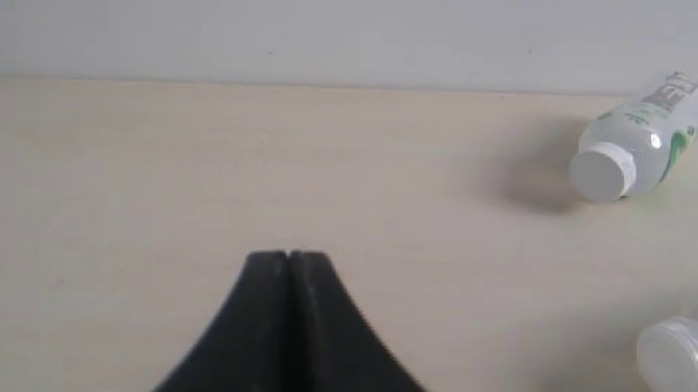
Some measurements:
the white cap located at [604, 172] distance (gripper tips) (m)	0.430
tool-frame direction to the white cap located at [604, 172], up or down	down
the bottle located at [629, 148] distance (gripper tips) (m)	0.447
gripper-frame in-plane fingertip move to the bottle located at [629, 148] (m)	right: 0.239, then down: 0.124
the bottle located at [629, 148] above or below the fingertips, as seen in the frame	above
